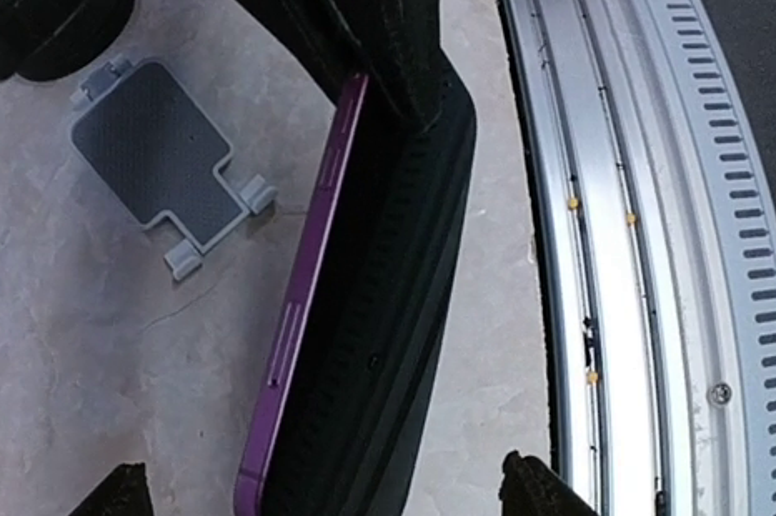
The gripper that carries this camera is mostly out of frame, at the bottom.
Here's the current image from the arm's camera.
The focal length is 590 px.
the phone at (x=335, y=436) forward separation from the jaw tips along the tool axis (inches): 1.0
